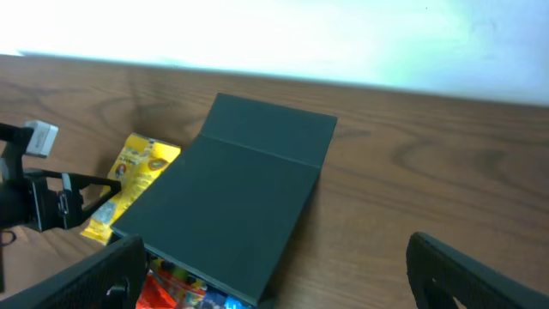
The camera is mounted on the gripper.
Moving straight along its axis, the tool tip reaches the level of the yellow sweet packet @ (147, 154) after 31.7 cm.
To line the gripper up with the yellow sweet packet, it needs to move 19.4 cm to the left.
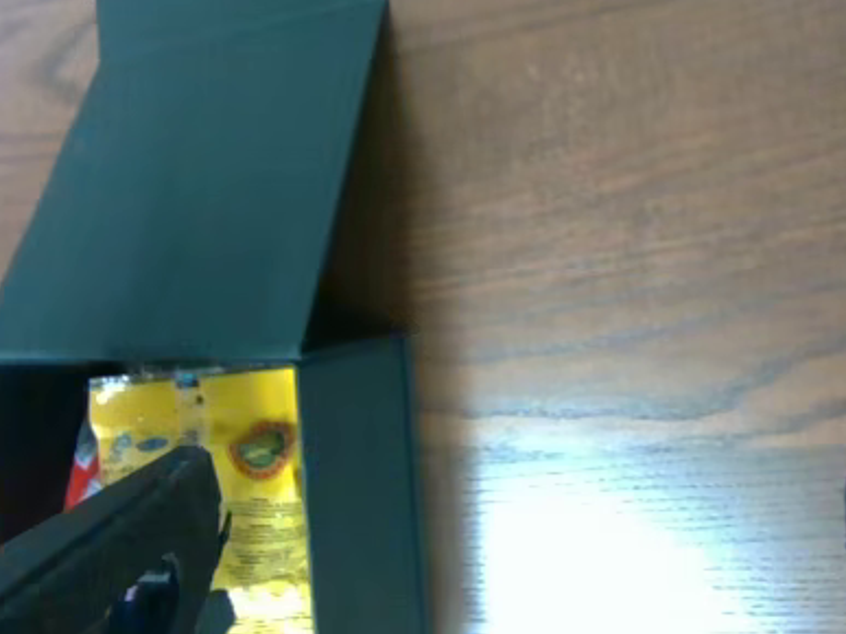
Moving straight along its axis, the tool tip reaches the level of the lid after 21.0 cm.
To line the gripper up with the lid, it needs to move 16.1 cm to the left.
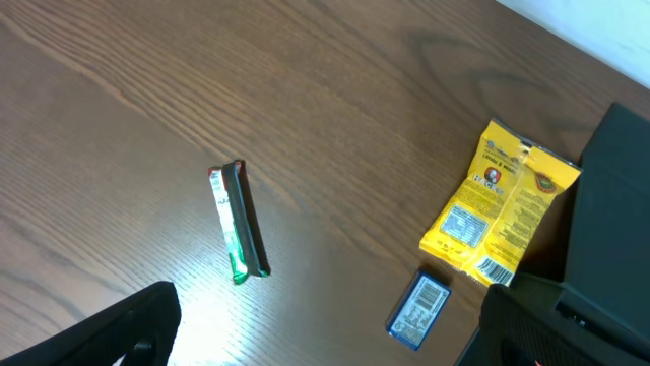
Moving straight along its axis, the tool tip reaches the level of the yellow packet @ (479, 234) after 22.8 cm.
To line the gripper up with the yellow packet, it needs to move 16.7 cm to the right.
